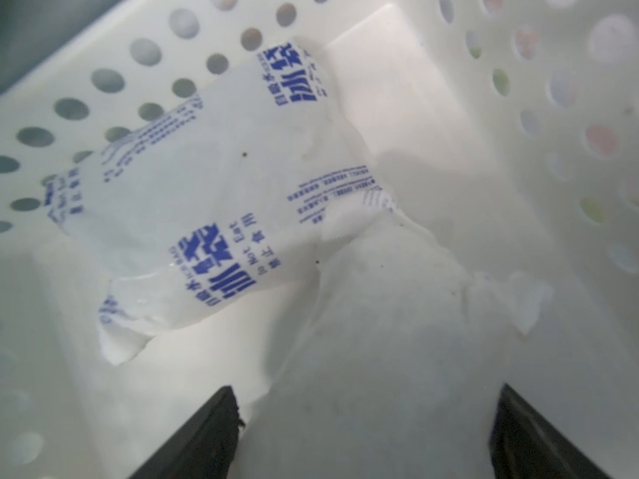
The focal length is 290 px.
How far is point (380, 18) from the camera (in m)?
0.12
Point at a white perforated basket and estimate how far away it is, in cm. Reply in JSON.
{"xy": [550, 97], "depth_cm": 8.3}
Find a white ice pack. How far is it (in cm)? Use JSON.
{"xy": [204, 207], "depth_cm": 8.6}
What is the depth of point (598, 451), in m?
0.10
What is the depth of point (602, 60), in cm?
6.7
